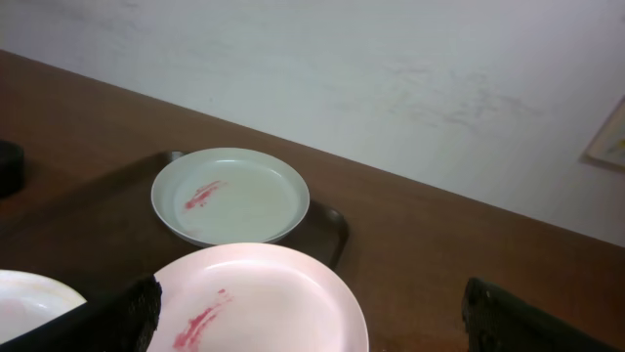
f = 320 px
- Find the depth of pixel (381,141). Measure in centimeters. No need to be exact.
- 61 cm
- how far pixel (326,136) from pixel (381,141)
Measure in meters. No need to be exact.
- 0.11 m
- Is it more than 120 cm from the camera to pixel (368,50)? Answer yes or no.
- No
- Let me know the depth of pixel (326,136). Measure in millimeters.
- 633 mm
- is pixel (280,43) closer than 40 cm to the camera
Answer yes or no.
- No
